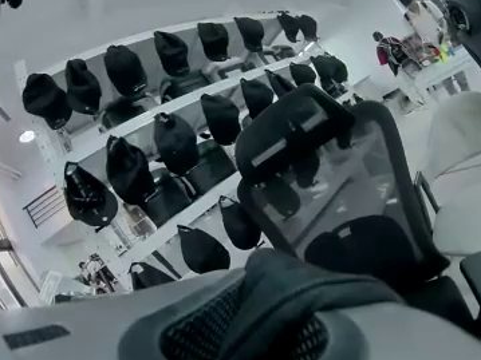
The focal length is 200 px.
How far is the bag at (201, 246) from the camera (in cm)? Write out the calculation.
Physical span ≈ 14.2 cm
Endpoints: (181, 251), (221, 243)
Apparent span = sqrt((221 - 181)^2 + (251 - 243)^2) = 41 px
Distance = focal length * physical span / apparent span = 200 * 14.2 / 41 = 69.3 cm
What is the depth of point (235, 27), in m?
1.166
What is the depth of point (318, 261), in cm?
59.0
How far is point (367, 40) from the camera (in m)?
3.898
